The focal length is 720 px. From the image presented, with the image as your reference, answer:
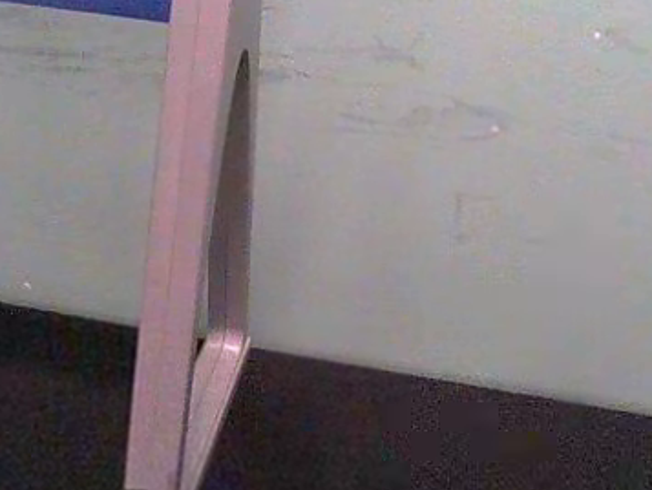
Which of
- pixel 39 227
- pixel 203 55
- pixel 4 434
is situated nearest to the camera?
pixel 203 55

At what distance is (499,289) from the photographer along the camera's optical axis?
42.3cm

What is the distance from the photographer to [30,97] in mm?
401

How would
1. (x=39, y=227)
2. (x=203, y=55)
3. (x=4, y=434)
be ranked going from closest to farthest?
(x=203, y=55), (x=4, y=434), (x=39, y=227)

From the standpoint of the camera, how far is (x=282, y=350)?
44.5 cm

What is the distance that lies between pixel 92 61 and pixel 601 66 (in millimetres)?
265

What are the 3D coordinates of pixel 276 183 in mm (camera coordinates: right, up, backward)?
(-28, 34, -406)

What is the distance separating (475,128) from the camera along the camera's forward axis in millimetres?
389

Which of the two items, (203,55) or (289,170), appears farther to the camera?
(289,170)

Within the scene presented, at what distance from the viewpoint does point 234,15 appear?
0.250 meters

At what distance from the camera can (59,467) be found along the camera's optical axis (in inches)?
12.81

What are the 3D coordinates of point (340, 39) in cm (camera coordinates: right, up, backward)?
(0.7, 10.5, -37.5)

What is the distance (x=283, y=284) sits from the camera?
0.429 m

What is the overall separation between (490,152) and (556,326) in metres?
0.113

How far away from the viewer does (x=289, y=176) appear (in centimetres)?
40.4

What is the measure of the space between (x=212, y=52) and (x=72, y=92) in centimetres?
18.5

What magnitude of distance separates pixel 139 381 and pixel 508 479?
0.201 metres

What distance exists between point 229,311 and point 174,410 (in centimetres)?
13.3

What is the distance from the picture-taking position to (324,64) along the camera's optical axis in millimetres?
380

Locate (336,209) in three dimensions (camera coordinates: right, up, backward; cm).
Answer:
(0.5, 2.0, -41.0)

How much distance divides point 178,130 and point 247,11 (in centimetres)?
5.4

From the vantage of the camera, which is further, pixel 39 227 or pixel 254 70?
pixel 39 227

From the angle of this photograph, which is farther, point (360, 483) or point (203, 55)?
point (360, 483)
